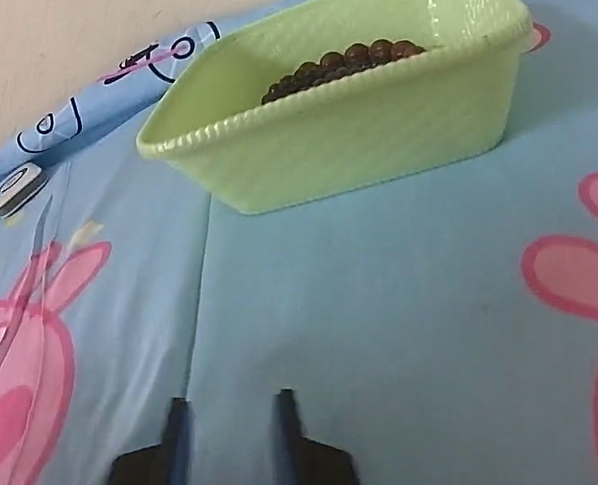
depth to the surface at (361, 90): 16.3cm
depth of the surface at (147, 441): 14.9cm
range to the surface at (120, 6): 41.3cm
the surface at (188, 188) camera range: 27.6cm
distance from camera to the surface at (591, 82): 20.6cm
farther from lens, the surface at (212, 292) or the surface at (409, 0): the surface at (409, 0)
